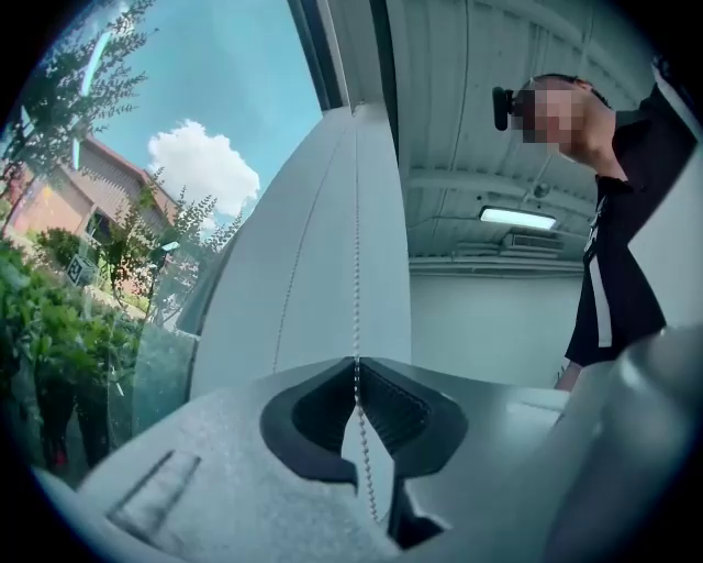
Q: Looking at this photo, would you say pixel (441,253) is nearer to the camera than pixel (435,183)?
A: no
Q: I want to know how far pixel (252,326) is from the camera.
A: about 0.7 ft
Q: Tell me how far into the scene pixel (250,264) sits, measured from the camera.
A: about 0.9 ft
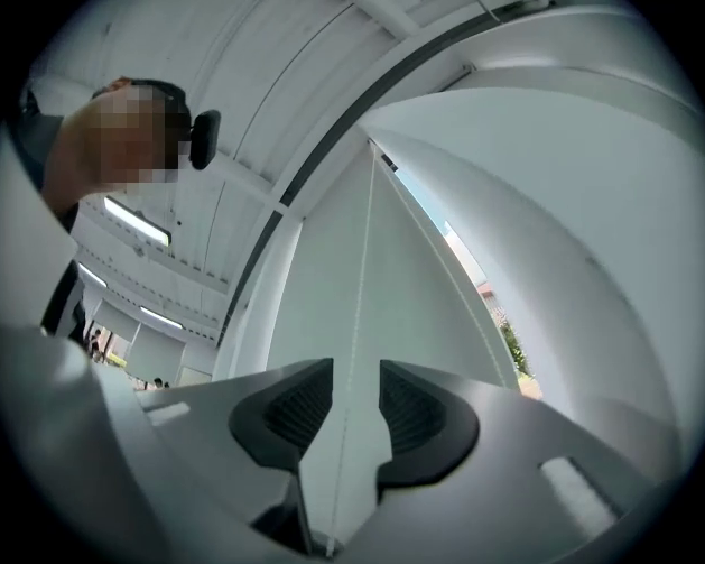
Q: Looking at this photo, would you say pixel (485,380) is nearer to the camera than pixel (258,205)?
A: yes
Q: I want to know how far pixel (215,251) is from the camera.
A: about 6.2 ft
Q: Tell me how far into the scene pixel (382,334) sits, measured from the camera.
A: about 0.9 ft
